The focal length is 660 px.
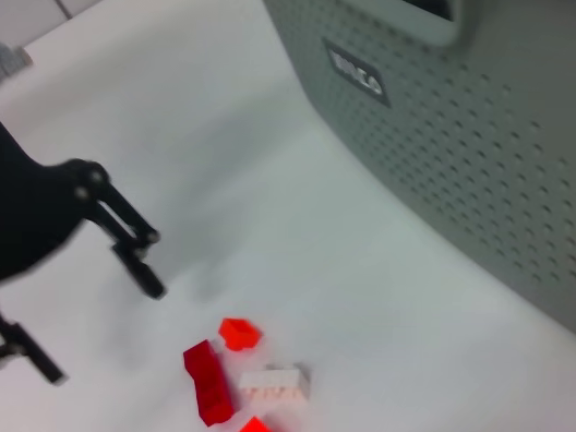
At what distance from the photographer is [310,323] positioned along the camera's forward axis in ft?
1.146

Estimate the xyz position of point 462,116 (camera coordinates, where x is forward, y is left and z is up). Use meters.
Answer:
(0.240, -0.064, 0.036)

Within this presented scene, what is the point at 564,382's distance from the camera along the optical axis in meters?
0.278

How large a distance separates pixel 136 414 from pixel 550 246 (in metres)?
0.227

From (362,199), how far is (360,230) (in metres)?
0.025

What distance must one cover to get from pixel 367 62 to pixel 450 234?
0.326 feet

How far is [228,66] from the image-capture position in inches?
22.10

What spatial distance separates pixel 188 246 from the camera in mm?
427

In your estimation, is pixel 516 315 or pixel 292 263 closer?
pixel 516 315

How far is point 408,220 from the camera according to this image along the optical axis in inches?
14.56

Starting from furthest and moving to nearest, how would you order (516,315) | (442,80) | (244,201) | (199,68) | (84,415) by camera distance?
(199,68)
(244,201)
(84,415)
(516,315)
(442,80)

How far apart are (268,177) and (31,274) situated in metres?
0.181

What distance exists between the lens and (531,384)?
28.3 centimetres

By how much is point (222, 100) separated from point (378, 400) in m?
0.300

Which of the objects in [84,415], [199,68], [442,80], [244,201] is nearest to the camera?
[442,80]

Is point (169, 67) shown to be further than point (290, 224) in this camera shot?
Yes

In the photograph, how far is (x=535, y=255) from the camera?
0.262 metres

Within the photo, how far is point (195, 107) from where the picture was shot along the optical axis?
1.760ft

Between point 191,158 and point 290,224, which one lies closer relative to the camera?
point 290,224

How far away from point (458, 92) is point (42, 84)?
0.545 meters

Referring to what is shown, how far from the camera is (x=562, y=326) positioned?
0.294m

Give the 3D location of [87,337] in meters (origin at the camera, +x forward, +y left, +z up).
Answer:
(0.406, 0.121, -0.074)

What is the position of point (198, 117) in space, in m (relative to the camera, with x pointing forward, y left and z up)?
(0.525, 0.071, 0.078)
